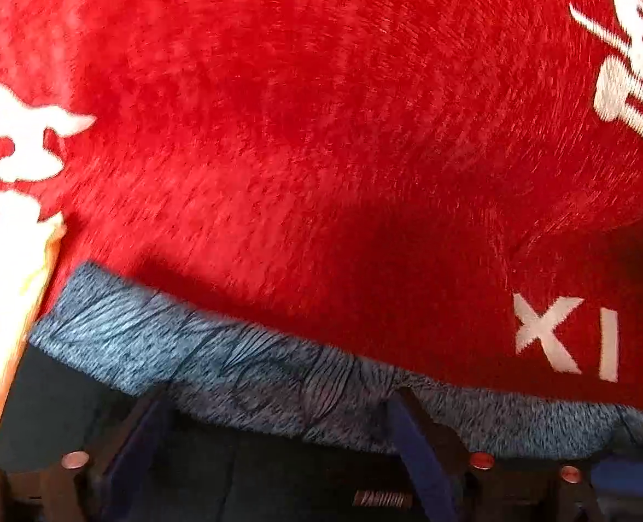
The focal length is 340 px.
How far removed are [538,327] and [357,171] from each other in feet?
0.445

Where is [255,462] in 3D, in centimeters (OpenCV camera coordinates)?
(-2.1, 6.8, 9.8)

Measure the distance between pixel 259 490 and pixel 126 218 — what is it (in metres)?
0.152

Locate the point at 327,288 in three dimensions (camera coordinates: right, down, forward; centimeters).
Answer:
(0.3, 1.3, 15.6)

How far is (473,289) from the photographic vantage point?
0.547 ft

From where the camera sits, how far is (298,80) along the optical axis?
138 millimetres

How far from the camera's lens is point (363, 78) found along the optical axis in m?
0.133

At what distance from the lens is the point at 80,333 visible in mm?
115

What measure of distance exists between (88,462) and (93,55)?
7.21 inches

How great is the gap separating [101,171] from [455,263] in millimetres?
217

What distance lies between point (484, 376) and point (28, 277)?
238mm

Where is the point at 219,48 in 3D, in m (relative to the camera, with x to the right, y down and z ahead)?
(-0.042, -0.098, 0.126)

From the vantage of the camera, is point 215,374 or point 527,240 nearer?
point 215,374

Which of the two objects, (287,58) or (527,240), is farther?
(527,240)

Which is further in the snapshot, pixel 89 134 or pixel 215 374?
pixel 89 134

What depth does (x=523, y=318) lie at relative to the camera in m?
0.167

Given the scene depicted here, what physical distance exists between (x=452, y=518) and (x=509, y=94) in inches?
6.17

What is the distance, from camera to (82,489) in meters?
0.048

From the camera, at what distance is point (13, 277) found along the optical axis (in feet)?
0.405

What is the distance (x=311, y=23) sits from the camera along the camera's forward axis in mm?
114

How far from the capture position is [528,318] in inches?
6.56
